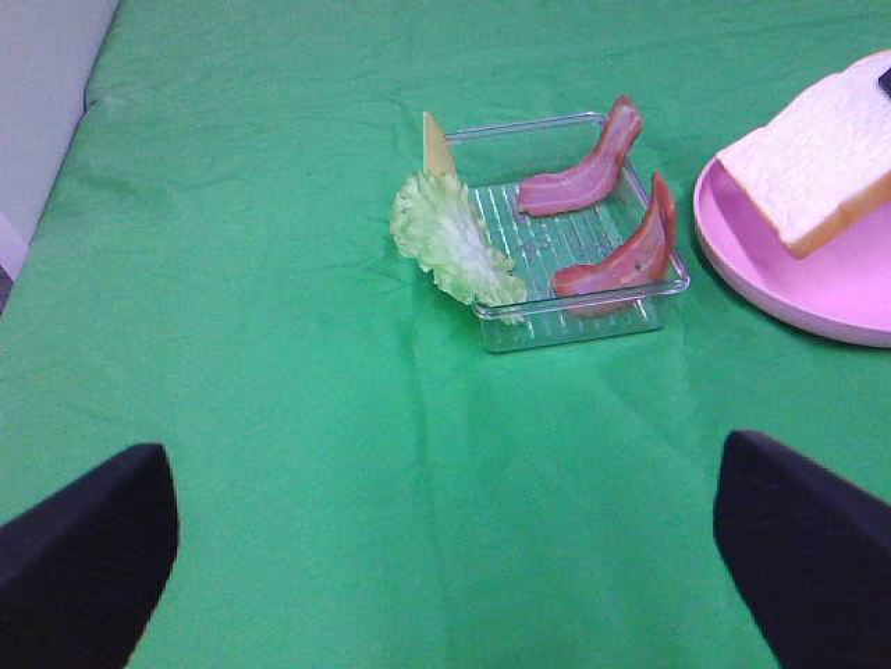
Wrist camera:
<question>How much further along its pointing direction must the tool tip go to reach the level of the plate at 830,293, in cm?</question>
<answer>32.8 centimeters</answer>
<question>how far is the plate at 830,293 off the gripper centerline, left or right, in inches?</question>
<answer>Right 10.3 inches</answer>
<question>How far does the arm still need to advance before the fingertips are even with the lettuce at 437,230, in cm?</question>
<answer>32.4 centimeters</answer>
